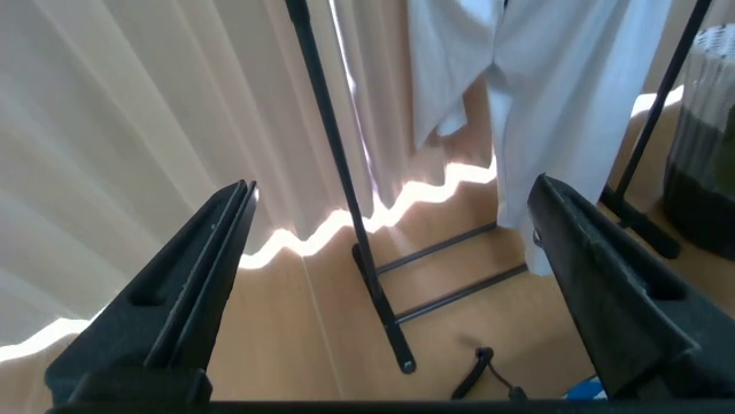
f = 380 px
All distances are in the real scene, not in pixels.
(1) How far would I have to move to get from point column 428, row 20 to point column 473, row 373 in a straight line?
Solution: about 75.0 cm
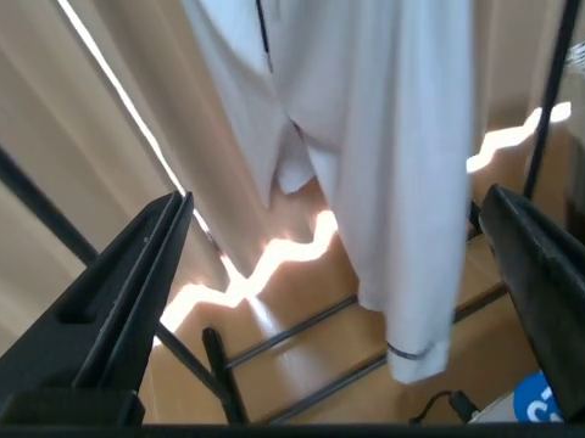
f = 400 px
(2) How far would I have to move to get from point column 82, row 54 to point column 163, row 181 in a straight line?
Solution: about 25.3 cm
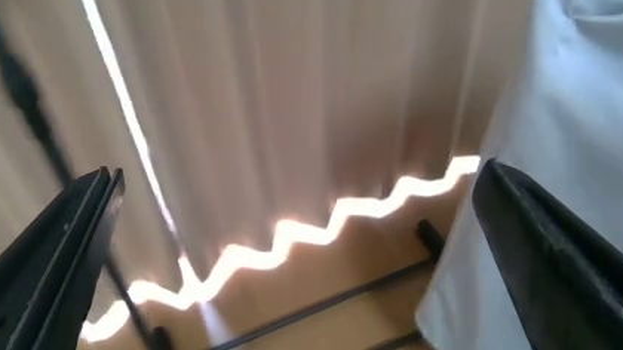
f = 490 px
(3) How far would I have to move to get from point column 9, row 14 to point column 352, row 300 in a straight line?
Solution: about 94.0 cm
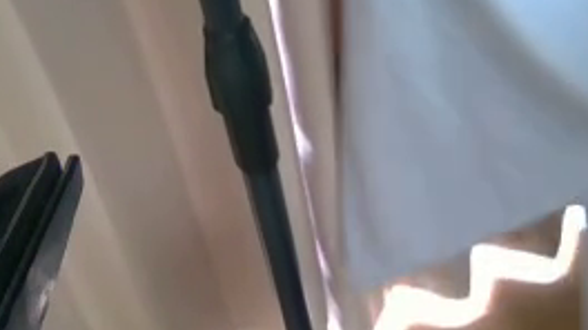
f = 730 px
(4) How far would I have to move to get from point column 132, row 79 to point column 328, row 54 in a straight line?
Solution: about 18.5 cm
